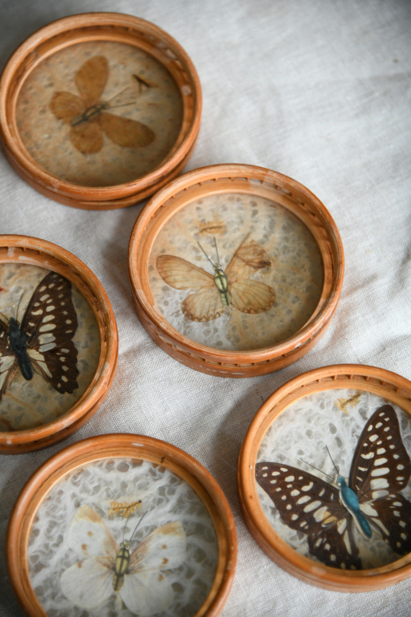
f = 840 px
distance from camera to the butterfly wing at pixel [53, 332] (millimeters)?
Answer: about 365 mm
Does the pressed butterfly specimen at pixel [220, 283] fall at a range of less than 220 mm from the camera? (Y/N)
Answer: N
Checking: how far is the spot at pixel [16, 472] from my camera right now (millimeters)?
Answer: about 355 mm
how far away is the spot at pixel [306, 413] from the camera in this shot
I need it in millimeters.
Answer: about 356 mm
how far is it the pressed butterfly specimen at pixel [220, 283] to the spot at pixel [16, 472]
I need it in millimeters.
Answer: about 120 mm
